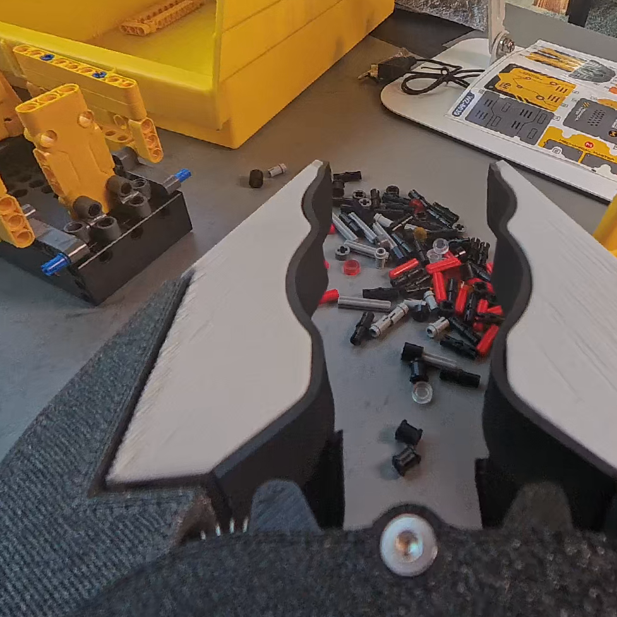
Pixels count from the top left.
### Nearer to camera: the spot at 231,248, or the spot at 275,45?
spot at 231,248

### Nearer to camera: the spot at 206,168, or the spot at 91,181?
spot at 91,181

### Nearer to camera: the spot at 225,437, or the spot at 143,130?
spot at 225,437

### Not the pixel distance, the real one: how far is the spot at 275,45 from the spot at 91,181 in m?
0.136

